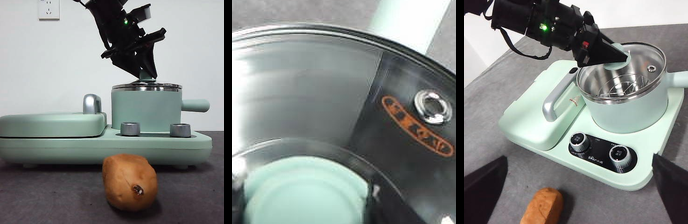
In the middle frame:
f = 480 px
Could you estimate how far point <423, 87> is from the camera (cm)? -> 17.3 cm.
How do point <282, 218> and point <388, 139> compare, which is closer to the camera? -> Point <282, 218> is closer to the camera.
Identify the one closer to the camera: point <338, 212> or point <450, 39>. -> Point <338, 212>, by the look of it.
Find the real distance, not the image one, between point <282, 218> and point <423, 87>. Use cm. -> Approximately 8.6 cm.
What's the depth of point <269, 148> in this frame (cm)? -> Somewhere near 17.5 cm.
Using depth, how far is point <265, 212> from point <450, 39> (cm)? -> About 27.2 cm apart.
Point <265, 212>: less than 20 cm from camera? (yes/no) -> yes
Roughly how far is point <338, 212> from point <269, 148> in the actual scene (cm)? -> Roughly 7.3 cm.
